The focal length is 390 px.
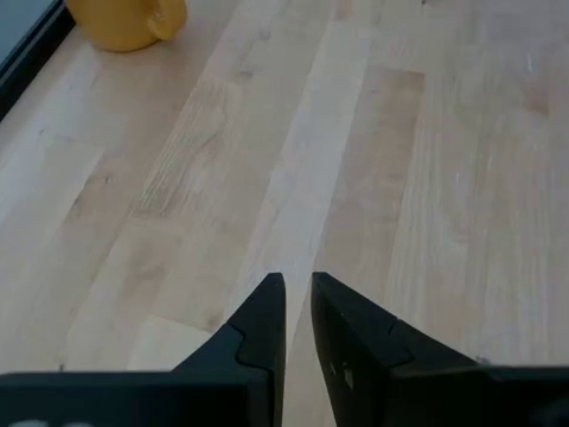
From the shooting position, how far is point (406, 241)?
257 millimetres

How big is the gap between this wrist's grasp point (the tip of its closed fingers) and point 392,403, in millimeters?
55

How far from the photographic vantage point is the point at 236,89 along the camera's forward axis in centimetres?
32.9

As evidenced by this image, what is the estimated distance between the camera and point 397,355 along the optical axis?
0.062m

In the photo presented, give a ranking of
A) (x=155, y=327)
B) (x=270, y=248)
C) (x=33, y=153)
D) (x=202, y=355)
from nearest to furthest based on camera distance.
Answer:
(x=202, y=355) → (x=155, y=327) → (x=270, y=248) → (x=33, y=153)

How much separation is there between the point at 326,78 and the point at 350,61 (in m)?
0.029

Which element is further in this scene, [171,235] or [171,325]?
[171,235]

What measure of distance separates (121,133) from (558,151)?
0.334 m

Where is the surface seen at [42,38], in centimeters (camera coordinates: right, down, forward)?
(-23.5, -16.9, 35.4)

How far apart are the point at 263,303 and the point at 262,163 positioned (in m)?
0.215

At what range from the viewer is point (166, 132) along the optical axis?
0.310 metres

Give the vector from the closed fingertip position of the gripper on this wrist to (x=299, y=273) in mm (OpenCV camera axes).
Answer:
(7, 18, 136)

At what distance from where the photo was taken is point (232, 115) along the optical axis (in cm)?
31.6

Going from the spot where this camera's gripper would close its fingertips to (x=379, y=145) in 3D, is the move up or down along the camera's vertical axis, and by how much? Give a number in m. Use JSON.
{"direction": "up", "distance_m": 0.072}

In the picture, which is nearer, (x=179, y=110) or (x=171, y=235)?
(x=171, y=235)

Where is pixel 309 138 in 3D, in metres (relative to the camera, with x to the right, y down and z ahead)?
(0.019, -0.058, 0.301)

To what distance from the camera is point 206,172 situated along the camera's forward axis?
28.9cm

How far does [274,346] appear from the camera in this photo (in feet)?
0.215

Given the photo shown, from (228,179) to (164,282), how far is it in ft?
0.291

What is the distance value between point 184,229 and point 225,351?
211mm

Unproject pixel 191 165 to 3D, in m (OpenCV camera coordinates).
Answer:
(-0.072, -0.037, 0.293)

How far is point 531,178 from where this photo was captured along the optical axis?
278mm

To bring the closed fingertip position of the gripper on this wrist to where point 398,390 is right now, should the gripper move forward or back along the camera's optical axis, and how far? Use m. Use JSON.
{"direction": "back", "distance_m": 0.054}

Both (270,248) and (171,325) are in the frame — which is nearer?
(171,325)

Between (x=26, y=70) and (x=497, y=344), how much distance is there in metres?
0.434

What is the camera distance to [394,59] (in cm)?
33.9

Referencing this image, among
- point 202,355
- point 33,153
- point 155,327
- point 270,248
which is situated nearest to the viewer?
point 202,355
